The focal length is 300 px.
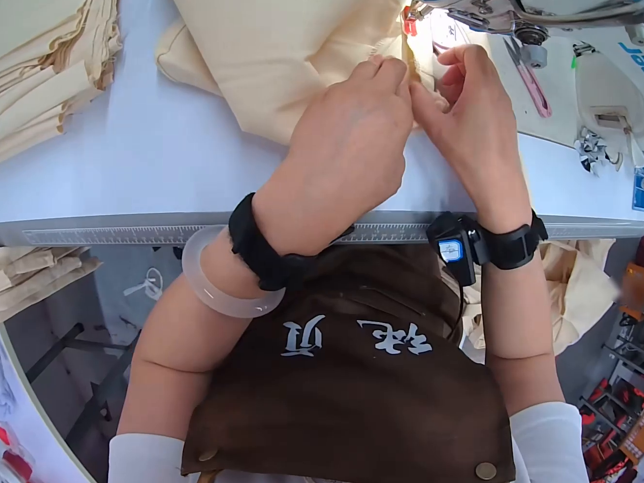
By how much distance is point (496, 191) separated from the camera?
18.7 cm

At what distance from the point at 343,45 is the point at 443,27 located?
0.11 m

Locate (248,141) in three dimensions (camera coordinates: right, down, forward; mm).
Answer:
(-55, -74, 210)

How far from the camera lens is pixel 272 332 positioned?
0.28 metres

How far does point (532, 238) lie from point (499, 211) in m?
0.04

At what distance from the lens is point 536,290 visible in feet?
0.73

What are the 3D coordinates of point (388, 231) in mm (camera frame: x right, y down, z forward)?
(62, -10, 276)

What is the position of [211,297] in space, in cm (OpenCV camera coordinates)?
(-7.2, 3.7, 18.3)

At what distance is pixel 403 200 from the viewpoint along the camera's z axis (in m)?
0.26

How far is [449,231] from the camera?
21.8cm

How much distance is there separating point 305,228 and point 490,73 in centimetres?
18.1

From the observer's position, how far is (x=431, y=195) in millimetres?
262

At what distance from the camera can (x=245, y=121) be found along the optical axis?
181mm

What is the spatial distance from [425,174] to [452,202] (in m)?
0.04

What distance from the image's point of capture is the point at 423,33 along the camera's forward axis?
21.7 centimetres

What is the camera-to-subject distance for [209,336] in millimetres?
204
